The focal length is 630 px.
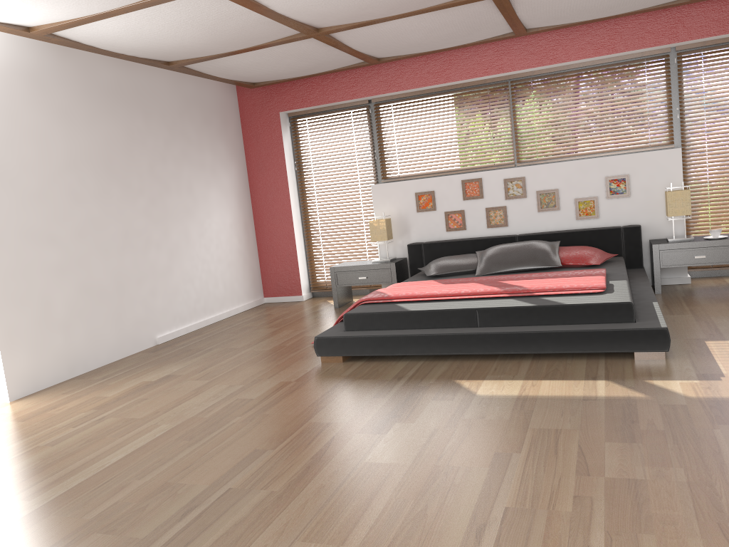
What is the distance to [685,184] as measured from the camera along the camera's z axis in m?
5.77

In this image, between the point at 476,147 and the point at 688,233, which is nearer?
the point at 688,233

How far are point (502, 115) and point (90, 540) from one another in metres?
5.29

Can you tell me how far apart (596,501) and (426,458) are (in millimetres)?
713

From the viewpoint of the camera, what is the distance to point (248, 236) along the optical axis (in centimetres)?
710

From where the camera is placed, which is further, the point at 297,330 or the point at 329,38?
the point at 297,330

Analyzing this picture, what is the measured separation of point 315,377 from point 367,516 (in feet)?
6.05

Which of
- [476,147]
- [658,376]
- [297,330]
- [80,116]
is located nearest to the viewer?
[658,376]

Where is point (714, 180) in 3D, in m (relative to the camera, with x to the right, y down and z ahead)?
(3.15, -0.84, 5.69)

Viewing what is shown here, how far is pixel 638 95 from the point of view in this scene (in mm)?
5807

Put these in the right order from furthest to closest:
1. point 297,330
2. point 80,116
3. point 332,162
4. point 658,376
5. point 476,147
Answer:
point 332,162 → point 476,147 → point 297,330 → point 80,116 → point 658,376

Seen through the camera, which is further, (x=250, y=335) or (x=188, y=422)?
(x=250, y=335)

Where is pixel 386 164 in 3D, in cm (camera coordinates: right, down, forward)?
(24, -116, 674)

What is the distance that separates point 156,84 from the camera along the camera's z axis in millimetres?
5780

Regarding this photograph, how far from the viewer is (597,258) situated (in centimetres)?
519

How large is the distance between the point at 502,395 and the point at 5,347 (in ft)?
10.6

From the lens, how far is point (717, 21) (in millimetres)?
5342

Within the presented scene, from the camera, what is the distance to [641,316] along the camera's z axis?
3.81 metres

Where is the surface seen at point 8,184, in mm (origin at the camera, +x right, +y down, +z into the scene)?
(-2417, -602, 4291)

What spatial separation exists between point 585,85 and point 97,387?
16.2ft

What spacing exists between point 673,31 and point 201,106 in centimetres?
445

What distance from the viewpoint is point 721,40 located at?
18.0 ft

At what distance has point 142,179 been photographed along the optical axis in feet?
18.1
